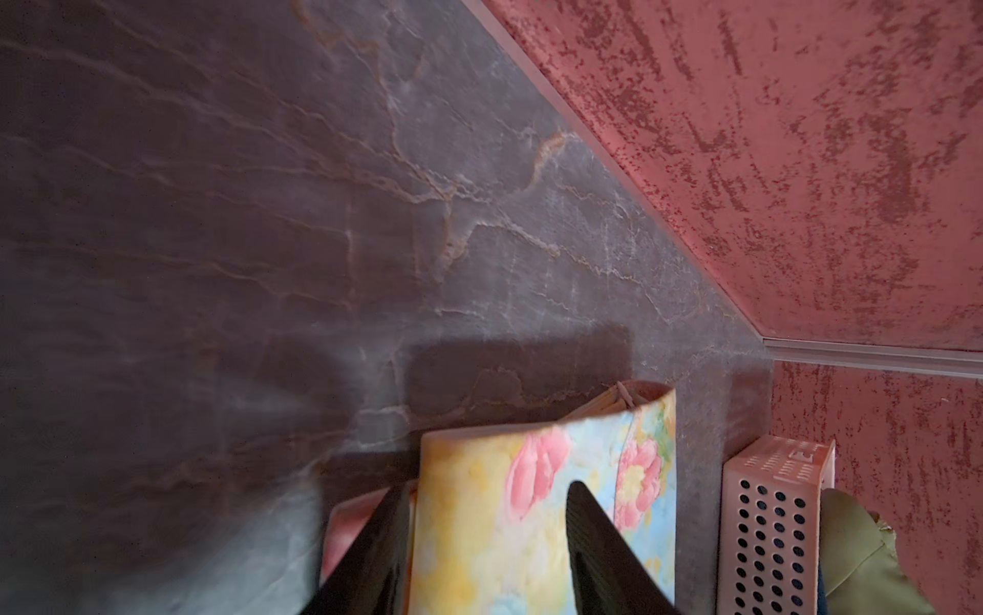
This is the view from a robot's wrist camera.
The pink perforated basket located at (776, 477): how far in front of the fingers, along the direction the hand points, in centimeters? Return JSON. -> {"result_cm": 18.7}
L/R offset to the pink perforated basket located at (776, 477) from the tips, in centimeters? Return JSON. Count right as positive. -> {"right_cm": 30.6}
